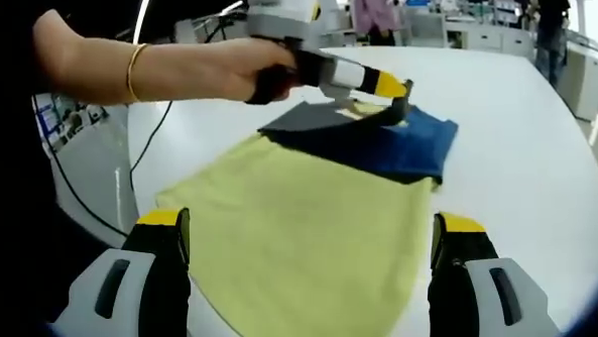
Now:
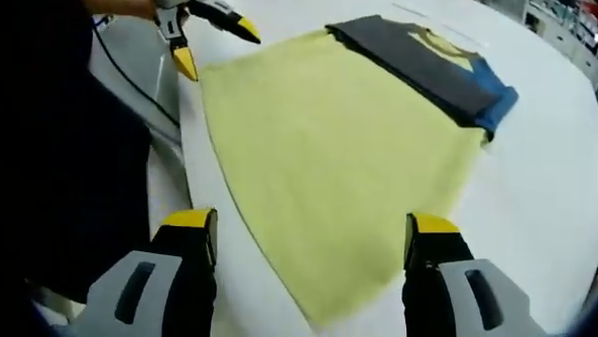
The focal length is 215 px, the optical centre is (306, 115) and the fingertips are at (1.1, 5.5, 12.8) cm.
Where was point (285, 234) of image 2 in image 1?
[272, 332]
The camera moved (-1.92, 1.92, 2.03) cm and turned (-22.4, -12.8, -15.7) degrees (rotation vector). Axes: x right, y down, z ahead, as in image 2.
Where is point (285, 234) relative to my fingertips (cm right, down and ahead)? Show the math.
Match in image 1: (272, 332)
Lens distortion: too large to triangulate
Depth ≈ 14.0 cm
Right of the camera ≈ -1.6 cm
Down from the camera ≈ 8.8 cm
Offset = (right, down, depth) − fingertips = (-1.6, 8.8, 14.0) − (1.1, 5.5, 12.8) = (-2.7, 3.3, 1.2) cm
Would the fingertips close on that exact spot? no
